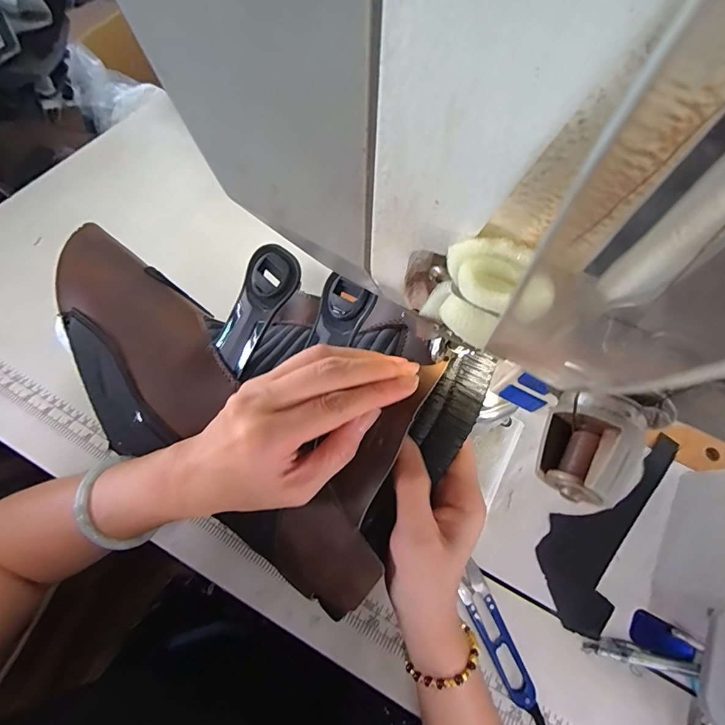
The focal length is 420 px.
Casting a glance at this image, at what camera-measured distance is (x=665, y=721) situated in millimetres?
337

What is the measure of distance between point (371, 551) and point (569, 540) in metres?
0.244

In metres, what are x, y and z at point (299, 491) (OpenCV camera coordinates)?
(-0.033, 0.067, 0.217)

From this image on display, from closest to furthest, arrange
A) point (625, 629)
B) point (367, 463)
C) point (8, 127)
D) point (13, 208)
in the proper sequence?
point (367, 463), point (625, 629), point (13, 208), point (8, 127)

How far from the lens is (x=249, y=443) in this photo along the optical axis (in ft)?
0.639

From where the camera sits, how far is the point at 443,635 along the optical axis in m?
0.240

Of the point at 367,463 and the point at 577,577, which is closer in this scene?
the point at 367,463

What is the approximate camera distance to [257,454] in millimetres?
197

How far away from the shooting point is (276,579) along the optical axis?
0.360 metres

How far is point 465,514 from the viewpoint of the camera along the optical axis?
0.742 ft

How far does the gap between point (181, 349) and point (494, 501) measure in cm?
30.7

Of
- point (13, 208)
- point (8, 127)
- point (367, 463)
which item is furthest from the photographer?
point (8, 127)

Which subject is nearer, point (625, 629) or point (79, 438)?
point (625, 629)

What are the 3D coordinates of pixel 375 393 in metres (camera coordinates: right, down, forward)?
(0.007, 0.016, 0.213)

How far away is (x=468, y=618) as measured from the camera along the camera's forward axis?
0.351 meters

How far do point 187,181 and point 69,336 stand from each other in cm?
38.1

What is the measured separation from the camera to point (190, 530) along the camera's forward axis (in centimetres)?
37.0

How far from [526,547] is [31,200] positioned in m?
0.714

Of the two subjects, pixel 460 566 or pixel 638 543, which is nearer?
pixel 460 566

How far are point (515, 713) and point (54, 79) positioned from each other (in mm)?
1222

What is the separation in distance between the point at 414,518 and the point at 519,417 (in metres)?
0.243

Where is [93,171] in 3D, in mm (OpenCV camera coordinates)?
(-368, -261, 576)

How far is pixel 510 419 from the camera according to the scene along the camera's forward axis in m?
0.411
